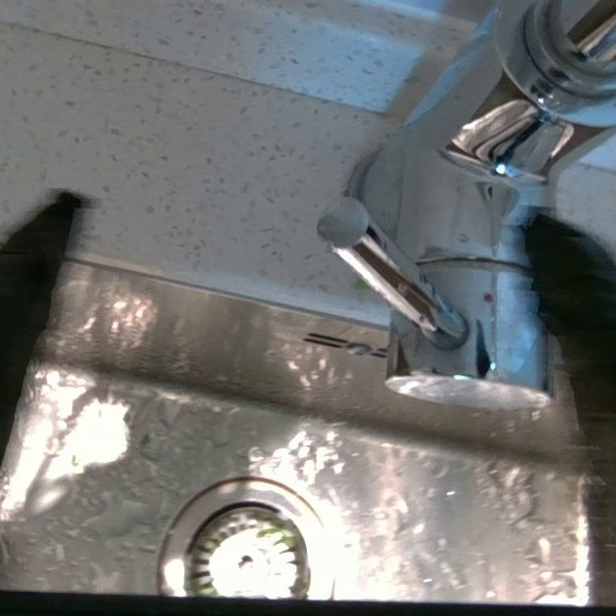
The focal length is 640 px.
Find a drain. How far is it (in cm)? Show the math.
Location: (241, 551)
Opposite edges: (166, 538), (324, 538)
Span in the image = 324 - 166 = 158 px
True span ~ 10.1 cm
Distance from the camera = focal length * true span / span in the image = 640 * 10.1 / 158 = 40.9 cm
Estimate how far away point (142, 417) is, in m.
0.419
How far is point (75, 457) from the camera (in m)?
0.407
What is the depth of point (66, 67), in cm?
25.2
